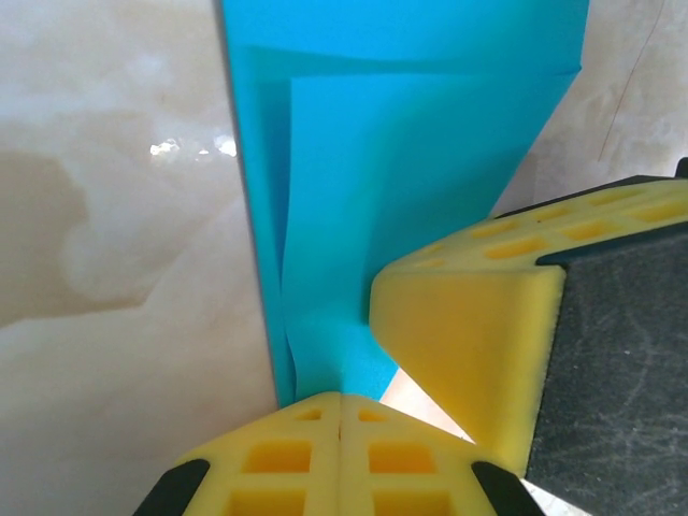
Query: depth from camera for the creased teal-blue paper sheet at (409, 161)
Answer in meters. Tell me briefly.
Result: Somewhere near 0.091m.
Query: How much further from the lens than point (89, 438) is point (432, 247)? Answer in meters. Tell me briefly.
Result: Something like 0.026m.
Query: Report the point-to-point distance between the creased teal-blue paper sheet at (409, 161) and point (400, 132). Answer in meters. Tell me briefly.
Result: Somewhere around 0.007m.
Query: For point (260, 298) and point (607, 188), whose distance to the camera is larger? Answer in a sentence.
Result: Point (607, 188) is more distant.
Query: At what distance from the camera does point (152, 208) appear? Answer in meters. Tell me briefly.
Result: Depth: 0.066m.
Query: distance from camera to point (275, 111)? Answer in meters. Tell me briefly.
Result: Depth: 0.072m.
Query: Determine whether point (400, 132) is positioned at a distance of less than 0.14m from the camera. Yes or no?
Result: yes
